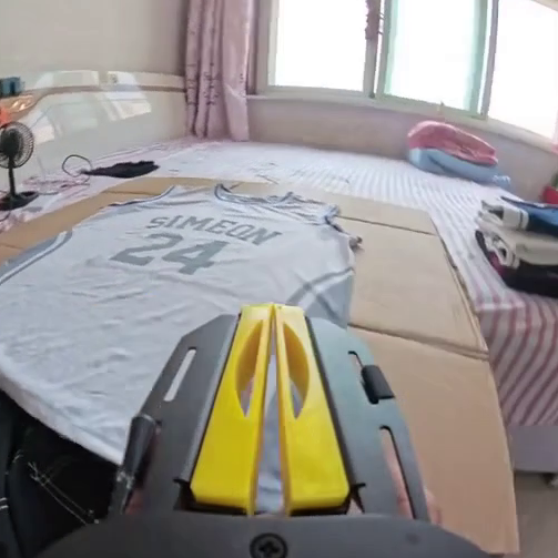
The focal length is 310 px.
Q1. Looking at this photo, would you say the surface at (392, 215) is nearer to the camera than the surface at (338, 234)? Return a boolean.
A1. false

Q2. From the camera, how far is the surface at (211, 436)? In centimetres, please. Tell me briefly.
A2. Looks like 6.7 cm.

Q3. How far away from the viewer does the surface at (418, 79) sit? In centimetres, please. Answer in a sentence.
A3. I'd say 221.0 cm.

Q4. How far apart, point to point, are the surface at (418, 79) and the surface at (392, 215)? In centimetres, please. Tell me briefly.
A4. About 220.9 cm apart.

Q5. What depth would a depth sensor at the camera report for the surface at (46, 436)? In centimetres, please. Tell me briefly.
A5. Looks like 23.8 cm.

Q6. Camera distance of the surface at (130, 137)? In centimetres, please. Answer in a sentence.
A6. It's 182.9 cm away.

